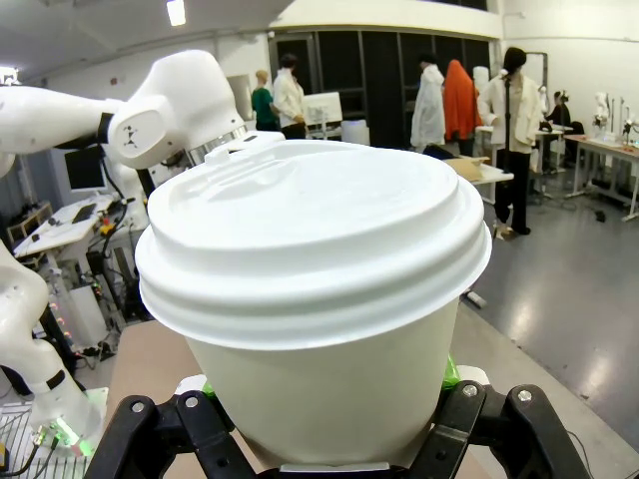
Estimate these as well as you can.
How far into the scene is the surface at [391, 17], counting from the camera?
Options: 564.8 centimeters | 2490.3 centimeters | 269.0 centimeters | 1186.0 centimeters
564.8 centimeters

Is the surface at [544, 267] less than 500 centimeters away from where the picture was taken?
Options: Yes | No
Yes

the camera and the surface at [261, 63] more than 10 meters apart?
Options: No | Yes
No

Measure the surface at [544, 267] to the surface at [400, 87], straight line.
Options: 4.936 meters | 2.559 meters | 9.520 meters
4.936 meters

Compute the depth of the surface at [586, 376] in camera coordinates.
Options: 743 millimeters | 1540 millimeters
1540 millimeters

